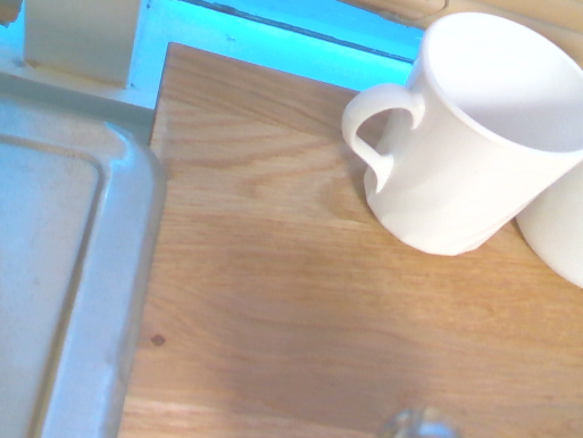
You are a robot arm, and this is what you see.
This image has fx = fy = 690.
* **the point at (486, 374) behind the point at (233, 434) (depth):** 0.05 m
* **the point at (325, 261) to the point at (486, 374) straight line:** 0.08 m
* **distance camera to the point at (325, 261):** 0.30 m
